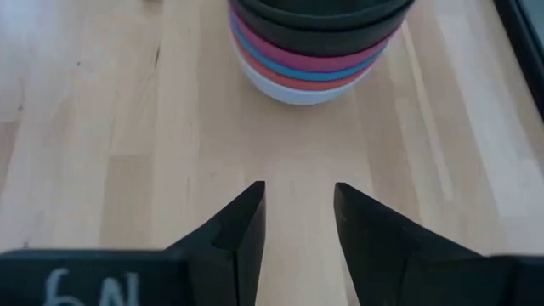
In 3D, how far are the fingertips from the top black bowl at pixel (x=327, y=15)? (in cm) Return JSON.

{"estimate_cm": 13.5}

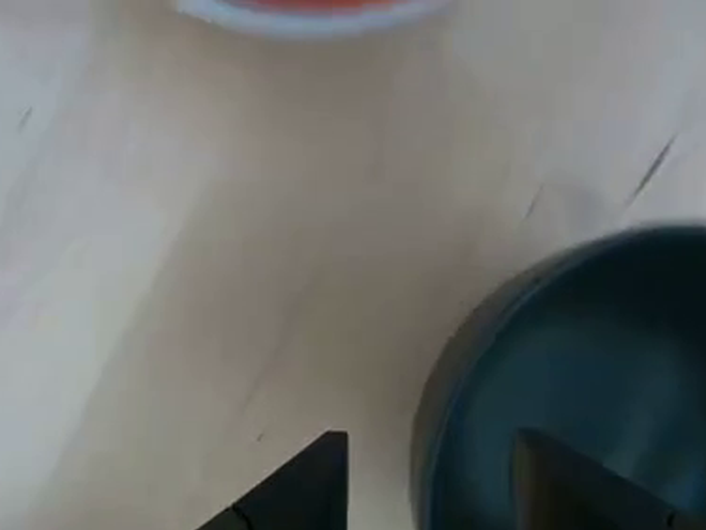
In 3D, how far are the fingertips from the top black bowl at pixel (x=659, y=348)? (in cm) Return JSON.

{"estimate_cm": 15.9}

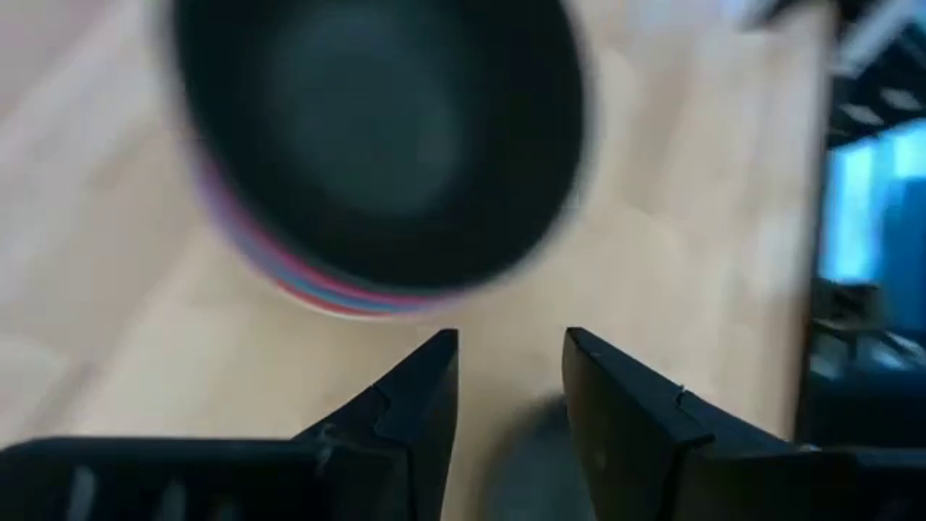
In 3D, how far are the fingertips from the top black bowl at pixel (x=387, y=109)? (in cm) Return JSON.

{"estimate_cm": 13.3}

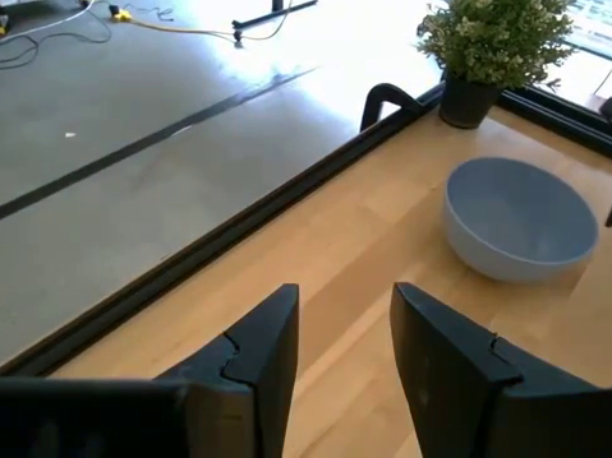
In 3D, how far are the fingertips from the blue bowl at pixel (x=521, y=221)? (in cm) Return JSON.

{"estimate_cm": 42.8}

